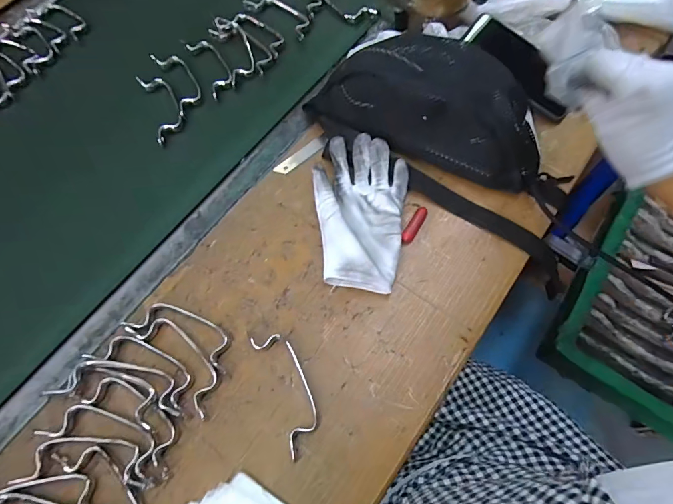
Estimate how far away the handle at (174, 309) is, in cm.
40.2
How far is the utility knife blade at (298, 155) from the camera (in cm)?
48.6
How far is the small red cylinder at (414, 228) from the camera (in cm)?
43.2
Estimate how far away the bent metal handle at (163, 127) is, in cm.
51.9
